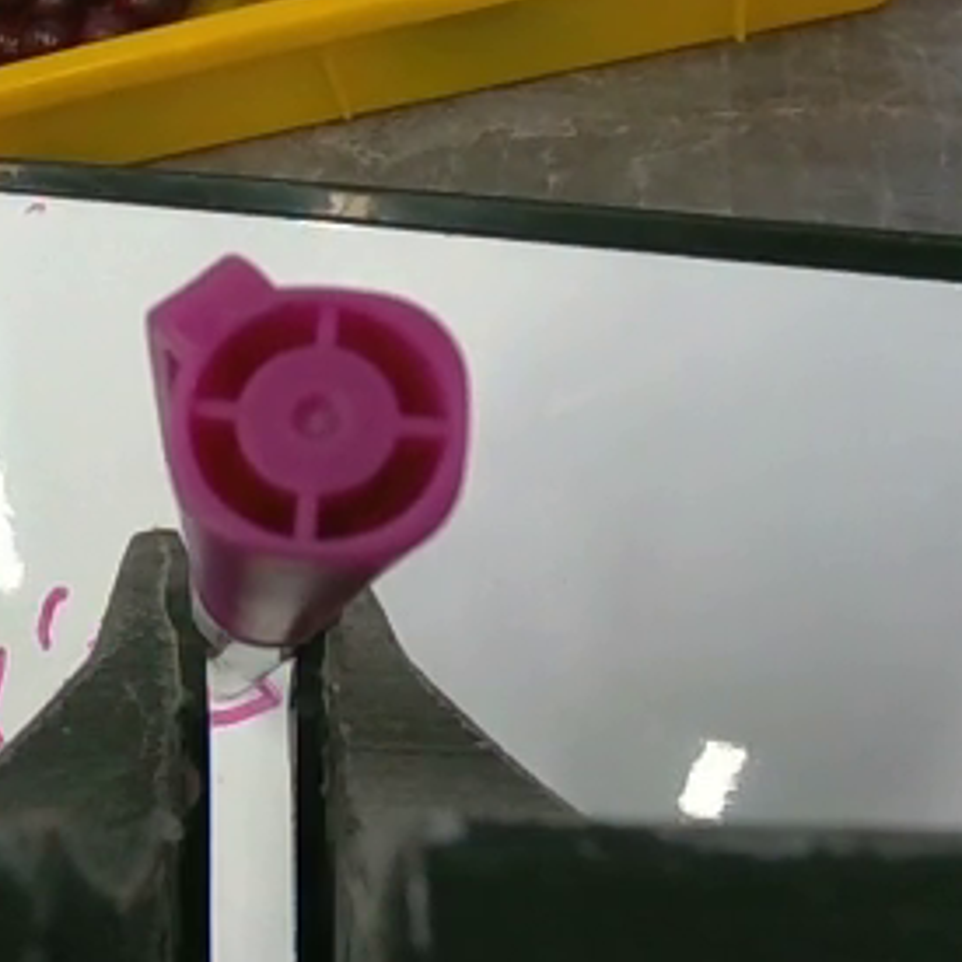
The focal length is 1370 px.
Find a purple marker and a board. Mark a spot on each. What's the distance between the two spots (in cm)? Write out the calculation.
Purple marker: pixel (309, 404), depth ≈ 6.2 cm
Board: pixel (848, 536), depth ≈ 17.6 cm
Difference in the image plane ≈ 7.4 cm
Depth difference = 17.6 − 6.2 = 11.4 cm
Total distance = √(difference in the image plane² + depth difference²) = √(7.4² + 11.4²) = 13.6 cm
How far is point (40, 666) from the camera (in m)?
0.230
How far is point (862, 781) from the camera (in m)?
0.178
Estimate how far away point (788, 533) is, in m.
0.179
